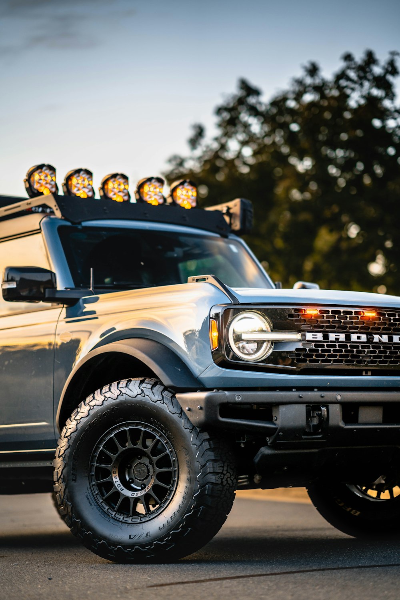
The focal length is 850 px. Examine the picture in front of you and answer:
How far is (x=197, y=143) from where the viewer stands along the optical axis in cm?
2469

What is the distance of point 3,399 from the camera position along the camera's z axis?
225 inches

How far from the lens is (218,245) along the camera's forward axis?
6777 millimetres

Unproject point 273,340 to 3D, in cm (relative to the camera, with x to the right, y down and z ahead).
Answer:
(39, 21, 449)

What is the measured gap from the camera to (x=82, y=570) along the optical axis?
4594 mm

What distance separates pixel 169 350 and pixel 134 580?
3.94 feet

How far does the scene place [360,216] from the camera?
18.6m

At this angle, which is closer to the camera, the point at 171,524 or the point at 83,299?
the point at 171,524

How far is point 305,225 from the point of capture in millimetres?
20641

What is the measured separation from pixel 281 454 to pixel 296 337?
614 mm

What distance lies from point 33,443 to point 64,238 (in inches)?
56.9

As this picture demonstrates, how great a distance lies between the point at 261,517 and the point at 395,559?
3.86 meters

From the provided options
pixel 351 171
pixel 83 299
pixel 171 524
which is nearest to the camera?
pixel 171 524

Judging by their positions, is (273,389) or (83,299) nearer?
(273,389)

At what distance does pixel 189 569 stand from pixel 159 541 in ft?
0.69

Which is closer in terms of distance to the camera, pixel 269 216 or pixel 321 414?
pixel 321 414

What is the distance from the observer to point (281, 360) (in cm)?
450

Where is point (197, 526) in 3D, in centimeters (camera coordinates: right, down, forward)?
(-1, 115, 432)

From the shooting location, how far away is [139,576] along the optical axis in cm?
421

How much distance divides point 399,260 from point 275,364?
45.7ft

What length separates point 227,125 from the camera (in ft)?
78.0

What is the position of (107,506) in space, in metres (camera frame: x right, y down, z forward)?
(-0.51, 1.13, 4.68)

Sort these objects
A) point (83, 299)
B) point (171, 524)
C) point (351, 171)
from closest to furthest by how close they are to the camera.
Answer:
point (171, 524), point (83, 299), point (351, 171)
